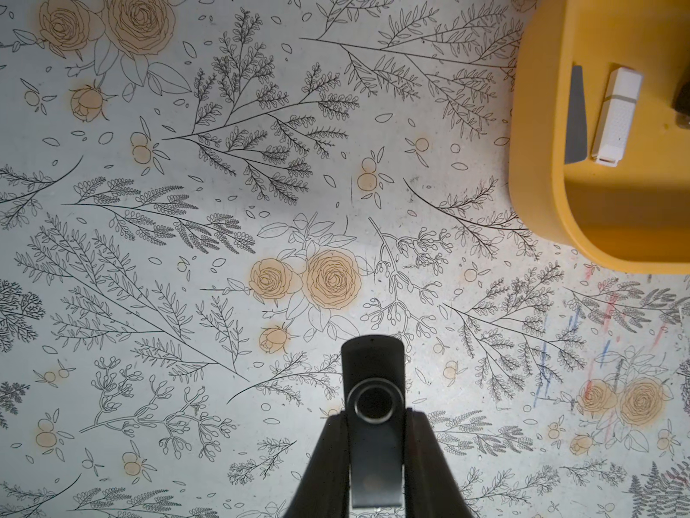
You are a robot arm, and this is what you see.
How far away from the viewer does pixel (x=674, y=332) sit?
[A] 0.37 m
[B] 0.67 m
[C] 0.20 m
[C]

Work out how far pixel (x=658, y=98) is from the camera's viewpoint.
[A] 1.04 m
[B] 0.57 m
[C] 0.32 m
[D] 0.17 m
[D]

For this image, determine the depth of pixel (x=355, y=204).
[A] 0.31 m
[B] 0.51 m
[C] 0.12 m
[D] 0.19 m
[D]

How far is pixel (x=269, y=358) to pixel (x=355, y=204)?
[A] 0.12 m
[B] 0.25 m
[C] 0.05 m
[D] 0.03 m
[A]

